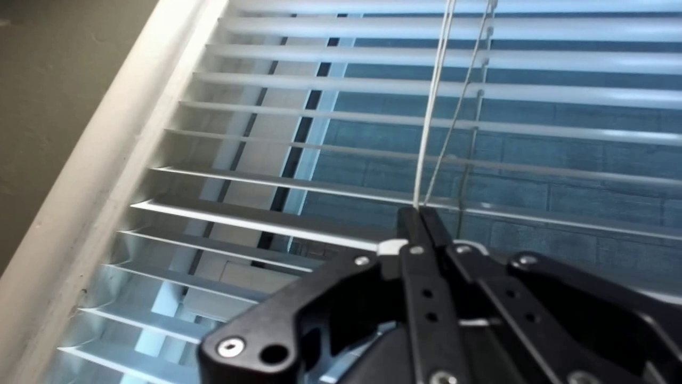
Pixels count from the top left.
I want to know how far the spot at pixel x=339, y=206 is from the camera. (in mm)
272mm

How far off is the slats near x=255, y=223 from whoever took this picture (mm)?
241mm

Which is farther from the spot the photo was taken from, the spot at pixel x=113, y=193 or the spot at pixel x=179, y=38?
The spot at pixel x=179, y=38

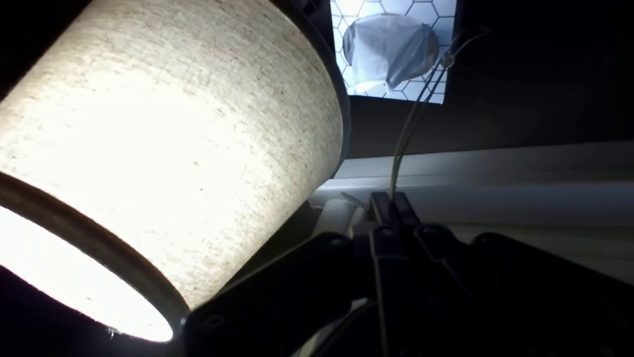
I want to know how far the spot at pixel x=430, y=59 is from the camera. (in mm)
323mm

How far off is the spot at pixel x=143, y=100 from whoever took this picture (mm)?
185mm

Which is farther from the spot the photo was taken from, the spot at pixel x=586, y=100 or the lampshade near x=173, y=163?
The spot at pixel x=586, y=100

